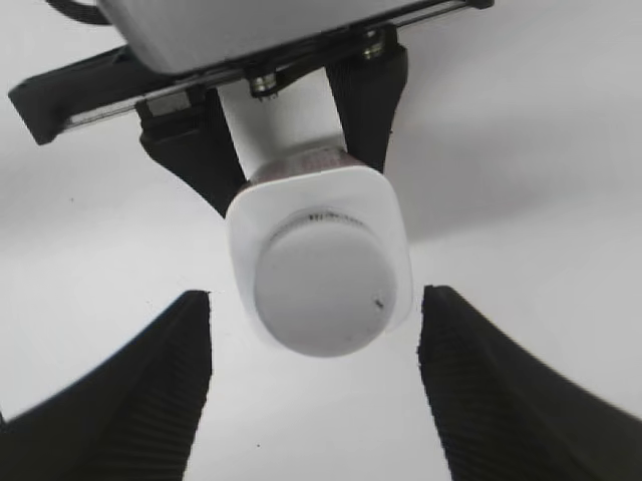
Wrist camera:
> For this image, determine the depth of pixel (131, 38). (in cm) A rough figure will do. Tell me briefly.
About 8 centimetres from the camera.
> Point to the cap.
(321, 286)
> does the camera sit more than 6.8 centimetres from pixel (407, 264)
Yep.
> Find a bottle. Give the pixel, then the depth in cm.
(386, 214), 15 centimetres
